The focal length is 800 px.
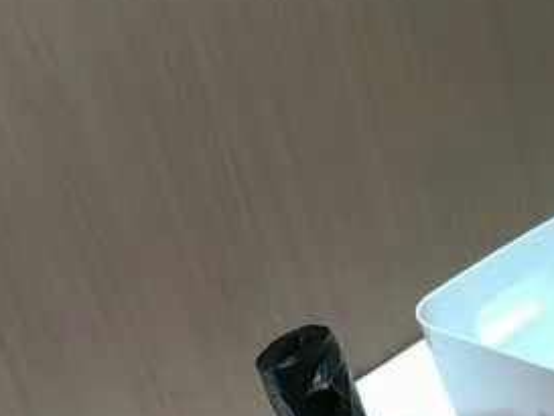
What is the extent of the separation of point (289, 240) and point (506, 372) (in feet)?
0.718

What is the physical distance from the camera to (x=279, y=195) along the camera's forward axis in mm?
616

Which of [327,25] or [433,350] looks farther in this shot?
[327,25]

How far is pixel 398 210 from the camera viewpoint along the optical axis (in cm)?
67.7

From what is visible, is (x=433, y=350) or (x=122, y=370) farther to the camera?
(x=122, y=370)

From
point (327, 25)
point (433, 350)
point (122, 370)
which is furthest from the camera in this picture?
point (327, 25)

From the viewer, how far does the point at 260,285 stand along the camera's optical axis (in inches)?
24.32

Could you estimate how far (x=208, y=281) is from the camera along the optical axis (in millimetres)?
594

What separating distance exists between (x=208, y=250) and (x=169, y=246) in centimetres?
3.1

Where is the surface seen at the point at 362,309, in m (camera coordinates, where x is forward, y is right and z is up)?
(0.673, 0.069, -0.084)

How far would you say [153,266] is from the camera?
569mm

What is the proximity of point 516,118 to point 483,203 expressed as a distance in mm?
81

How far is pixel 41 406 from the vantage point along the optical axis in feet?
1.763

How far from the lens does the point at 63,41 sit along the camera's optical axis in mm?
515

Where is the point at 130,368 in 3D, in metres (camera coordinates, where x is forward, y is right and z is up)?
(0.570, -0.106, -0.115)

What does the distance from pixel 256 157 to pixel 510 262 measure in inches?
7.60

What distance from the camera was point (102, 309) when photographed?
0.553 metres

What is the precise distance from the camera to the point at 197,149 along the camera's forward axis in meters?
0.576

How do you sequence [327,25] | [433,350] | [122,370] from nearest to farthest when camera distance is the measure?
[433,350], [122,370], [327,25]

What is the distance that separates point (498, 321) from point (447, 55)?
23.5 cm

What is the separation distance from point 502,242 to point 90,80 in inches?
16.00

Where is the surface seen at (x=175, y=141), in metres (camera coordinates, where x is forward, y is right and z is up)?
(0.565, -0.073, 0.048)
